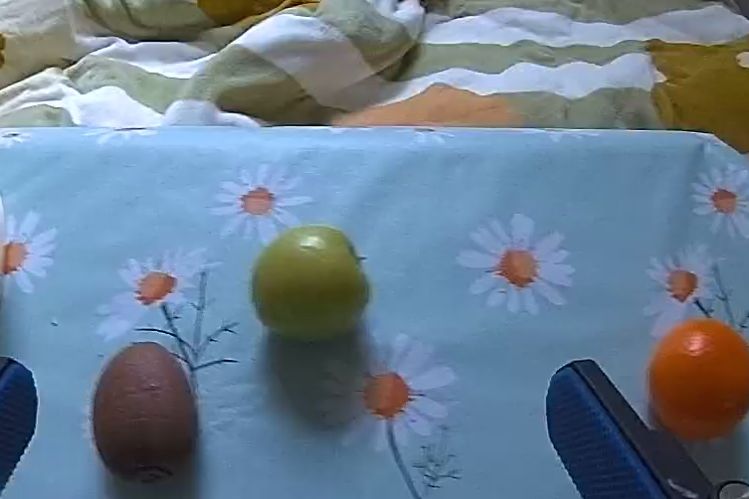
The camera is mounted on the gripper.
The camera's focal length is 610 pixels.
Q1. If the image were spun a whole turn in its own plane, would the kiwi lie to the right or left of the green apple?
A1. left

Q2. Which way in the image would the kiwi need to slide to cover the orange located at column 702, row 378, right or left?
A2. right

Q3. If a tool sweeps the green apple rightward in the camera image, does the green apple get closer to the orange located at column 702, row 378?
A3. yes

